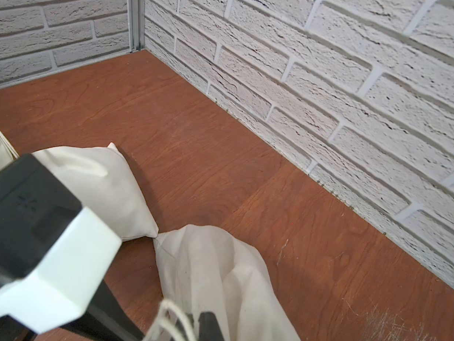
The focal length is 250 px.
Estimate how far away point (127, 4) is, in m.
0.688
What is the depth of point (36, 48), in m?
0.597
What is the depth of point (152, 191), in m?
0.440
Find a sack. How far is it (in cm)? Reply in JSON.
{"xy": [93, 171], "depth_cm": 36.4}
